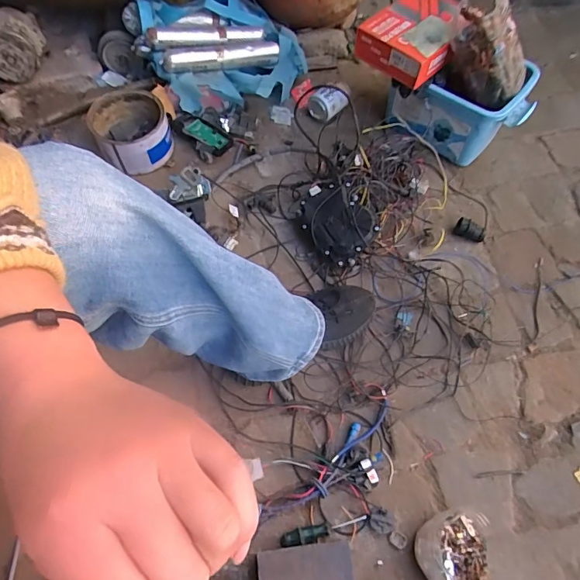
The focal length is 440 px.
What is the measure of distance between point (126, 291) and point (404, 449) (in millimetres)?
503

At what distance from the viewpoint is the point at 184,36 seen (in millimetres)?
999

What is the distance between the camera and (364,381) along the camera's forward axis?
70.0cm

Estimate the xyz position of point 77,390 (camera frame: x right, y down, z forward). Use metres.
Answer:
(-0.099, 0.047, 0.208)

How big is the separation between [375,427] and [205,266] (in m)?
0.406

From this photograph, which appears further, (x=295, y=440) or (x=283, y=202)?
(x=283, y=202)

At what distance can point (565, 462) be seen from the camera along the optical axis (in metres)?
0.662

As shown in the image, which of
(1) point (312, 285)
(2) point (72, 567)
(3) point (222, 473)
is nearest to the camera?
(2) point (72, 567)

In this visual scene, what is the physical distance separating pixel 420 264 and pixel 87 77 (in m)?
0.884

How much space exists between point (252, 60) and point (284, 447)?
847mm

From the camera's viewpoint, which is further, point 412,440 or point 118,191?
point 412,440

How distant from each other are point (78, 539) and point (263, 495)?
0.520 m

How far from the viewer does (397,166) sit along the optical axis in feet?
2.926

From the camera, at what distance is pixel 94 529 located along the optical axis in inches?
6.26

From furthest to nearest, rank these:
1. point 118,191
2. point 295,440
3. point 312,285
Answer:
point 312,285 → point 295,440 → point 118,191

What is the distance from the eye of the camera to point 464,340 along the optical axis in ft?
2.454

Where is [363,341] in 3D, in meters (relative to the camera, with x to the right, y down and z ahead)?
(0.124, 0.087, 0.750)

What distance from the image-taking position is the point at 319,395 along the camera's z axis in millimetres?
705

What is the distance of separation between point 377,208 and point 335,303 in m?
0.238

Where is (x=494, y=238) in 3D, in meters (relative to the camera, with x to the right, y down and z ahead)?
(0.399, -0.101, 0.866)

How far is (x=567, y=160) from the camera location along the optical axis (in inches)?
38.43

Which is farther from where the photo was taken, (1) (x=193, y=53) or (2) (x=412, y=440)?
(1) (x=193, y=53)

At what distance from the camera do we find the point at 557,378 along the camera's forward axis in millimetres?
728
